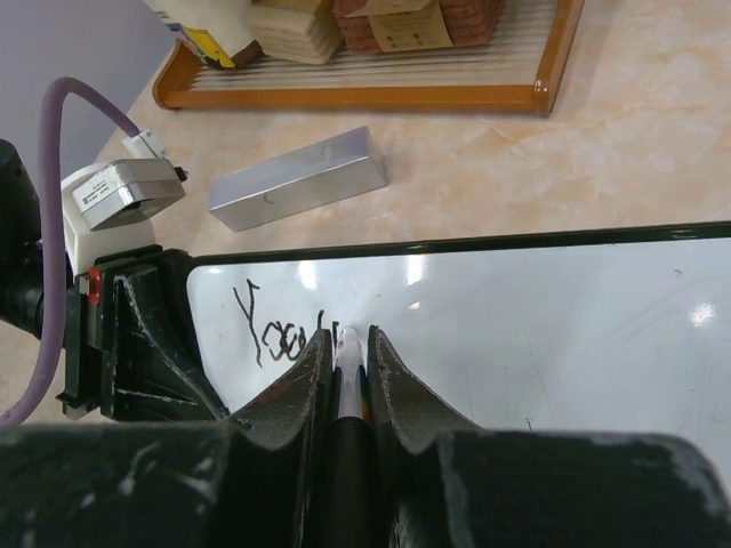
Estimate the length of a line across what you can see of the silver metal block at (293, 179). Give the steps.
Actual span ≈ 5.4 cm
Edge pixels: (286, 154), (304, 211)
Span in the image = √((304 - 286)² + (211 - 154)²) = 60 px
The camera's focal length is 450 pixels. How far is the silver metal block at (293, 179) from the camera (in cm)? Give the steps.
Depth = focal length · actual span / span in the image = 450 · 5.4 / 60 = 40.5 cm
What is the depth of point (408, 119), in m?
0.433
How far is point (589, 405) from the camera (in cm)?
18.3
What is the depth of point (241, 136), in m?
0.524
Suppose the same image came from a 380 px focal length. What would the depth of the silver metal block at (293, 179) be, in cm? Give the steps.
Depth = focal length · actual span / span in the image = 380 · 5.4 / 60 = 34.2 cm
